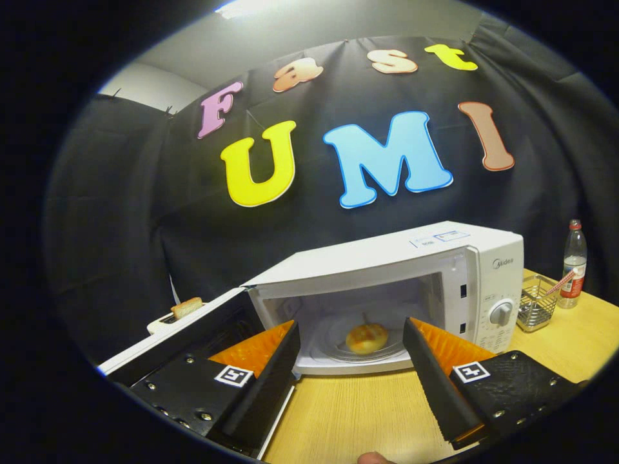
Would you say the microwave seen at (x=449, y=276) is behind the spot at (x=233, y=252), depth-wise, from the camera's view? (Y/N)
N.
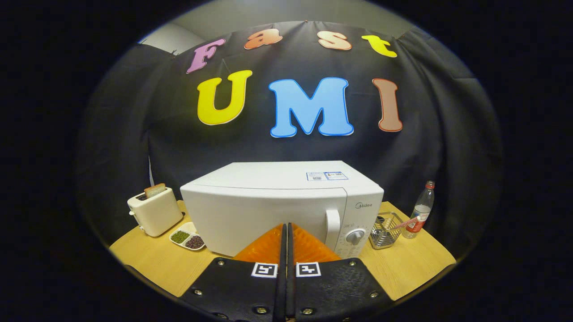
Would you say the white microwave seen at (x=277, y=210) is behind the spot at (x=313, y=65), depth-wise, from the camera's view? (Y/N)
N.
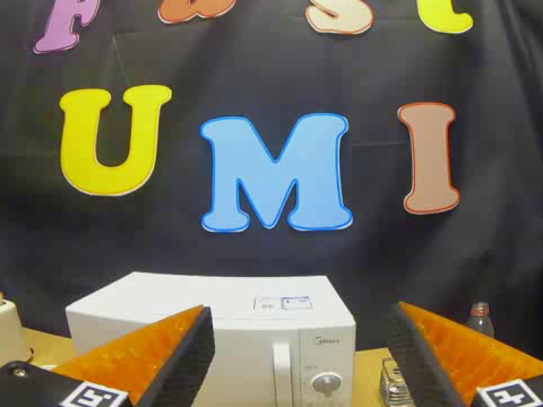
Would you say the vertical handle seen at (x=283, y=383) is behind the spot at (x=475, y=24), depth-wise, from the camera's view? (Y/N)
N.
